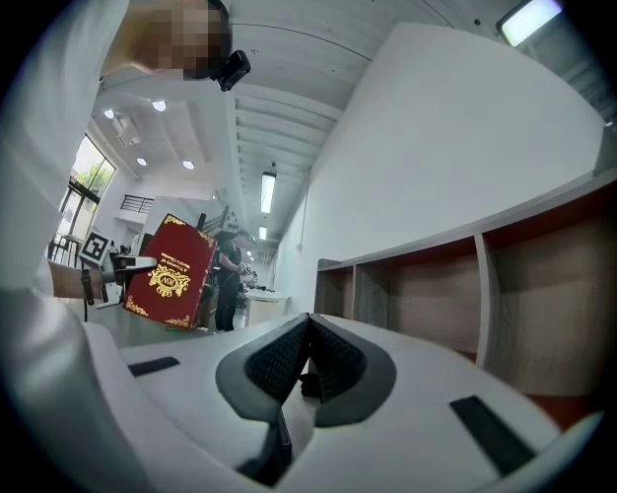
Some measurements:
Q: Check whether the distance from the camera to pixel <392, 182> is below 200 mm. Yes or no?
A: No
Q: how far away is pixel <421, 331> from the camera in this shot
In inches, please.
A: 11.3 in
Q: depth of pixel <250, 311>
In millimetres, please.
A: 1475 mm
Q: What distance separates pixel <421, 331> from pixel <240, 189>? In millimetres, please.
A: 3403 mm
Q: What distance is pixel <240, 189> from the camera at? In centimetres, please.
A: 287.0 cm
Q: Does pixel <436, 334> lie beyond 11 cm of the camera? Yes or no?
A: Yes
